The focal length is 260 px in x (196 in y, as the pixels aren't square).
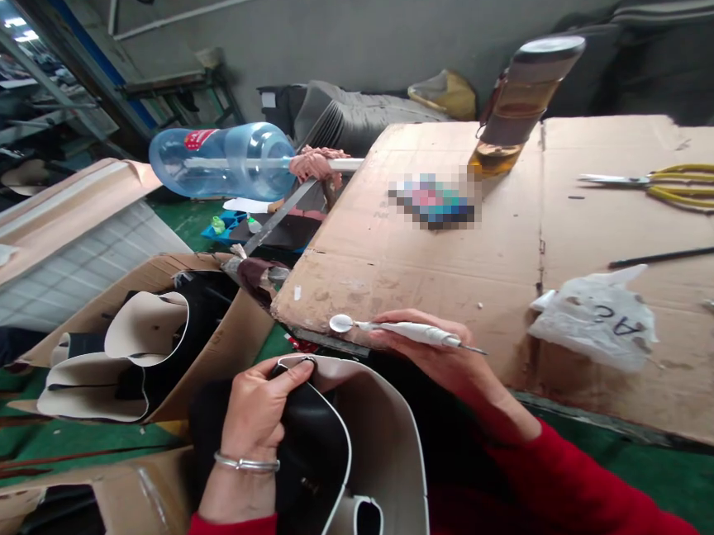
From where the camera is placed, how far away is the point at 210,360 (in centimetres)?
62.6

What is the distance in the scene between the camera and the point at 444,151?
1.985 feet

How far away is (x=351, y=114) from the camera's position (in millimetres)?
896

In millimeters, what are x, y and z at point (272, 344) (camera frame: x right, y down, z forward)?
(-342, 413, 980)

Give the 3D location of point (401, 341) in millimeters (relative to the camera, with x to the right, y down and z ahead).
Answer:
(45, 104, 283)

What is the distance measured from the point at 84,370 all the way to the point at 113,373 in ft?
0.339

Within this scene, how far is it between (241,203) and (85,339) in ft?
3.729

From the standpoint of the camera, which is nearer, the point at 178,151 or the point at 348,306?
the point at 348,306

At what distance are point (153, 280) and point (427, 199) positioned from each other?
1.047 metres

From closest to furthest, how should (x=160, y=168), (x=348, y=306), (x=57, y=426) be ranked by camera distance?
(x=348, y=306)
(x=160, y=168)
(x=57, y=426)

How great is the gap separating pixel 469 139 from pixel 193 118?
192.8 centimetres

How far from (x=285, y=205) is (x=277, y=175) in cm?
19.3

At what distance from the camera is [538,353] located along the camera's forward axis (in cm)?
33.1

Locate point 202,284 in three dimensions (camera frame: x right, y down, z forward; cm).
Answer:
(-61.8, 9.0, 93.6)

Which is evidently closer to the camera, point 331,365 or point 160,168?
point 331,365

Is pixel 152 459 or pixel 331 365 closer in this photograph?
pixel 331 365

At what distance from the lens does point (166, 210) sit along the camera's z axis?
5.806ft

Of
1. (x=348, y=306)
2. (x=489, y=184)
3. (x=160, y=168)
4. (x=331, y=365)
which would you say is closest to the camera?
(x=331, y=365)

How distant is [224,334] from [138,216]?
0.762 m

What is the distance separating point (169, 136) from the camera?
2.152ft

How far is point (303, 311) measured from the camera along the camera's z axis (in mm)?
368

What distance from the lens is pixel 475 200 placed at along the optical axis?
45.3 cm

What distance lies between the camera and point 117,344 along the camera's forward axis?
0.565 m
